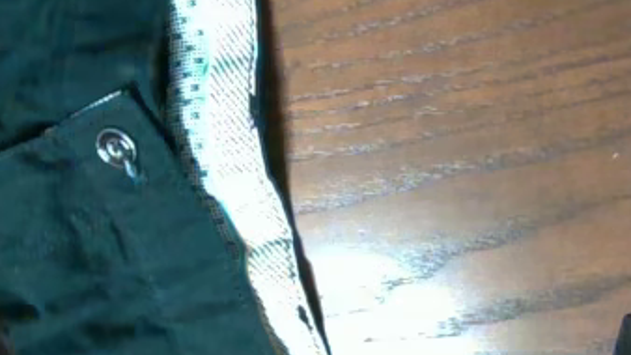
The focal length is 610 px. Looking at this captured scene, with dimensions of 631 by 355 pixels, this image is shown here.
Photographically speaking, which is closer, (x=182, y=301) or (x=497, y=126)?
(x=497, y=126)

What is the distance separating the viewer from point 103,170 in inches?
9.02

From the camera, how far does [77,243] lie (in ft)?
0.79

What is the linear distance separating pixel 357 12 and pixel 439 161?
0.06 meters

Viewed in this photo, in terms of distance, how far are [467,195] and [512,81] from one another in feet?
0.13

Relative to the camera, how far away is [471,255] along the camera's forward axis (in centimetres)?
19.8

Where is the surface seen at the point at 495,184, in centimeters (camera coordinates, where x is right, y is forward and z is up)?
(5.7, 19.1, -0.2)

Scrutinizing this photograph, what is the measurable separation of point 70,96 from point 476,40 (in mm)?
151

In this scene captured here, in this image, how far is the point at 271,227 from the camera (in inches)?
8.47

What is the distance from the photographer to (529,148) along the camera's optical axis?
0.611 feet

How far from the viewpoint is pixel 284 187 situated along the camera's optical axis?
21.3cm

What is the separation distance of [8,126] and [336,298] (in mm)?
147

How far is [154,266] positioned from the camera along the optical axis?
231 millimetres

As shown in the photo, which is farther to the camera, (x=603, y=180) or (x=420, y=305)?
(x=420, y=305)

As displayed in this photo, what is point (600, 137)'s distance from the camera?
0.18 m

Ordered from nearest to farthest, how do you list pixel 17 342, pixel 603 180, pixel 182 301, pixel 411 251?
pixel 603 180, pixel 411 251, pixel 182 301, pixel 17 342

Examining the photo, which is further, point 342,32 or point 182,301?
point 182,301

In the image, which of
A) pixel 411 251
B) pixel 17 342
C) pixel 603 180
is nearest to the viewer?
pixel 603 180

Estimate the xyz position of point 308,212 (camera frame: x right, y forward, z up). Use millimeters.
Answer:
(-2, 212, -12)

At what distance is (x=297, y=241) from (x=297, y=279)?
1.3 cm

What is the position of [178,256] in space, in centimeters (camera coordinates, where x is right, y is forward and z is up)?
(-5.1, 22.7, -2.9)

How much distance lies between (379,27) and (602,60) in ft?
0.22

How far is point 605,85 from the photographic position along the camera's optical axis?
6.96 inches
